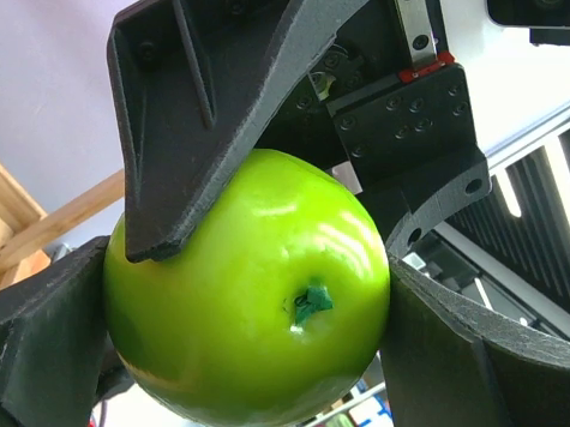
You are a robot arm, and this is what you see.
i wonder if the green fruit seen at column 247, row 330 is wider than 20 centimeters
nope
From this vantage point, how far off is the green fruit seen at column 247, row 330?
roughly 3.9 inches
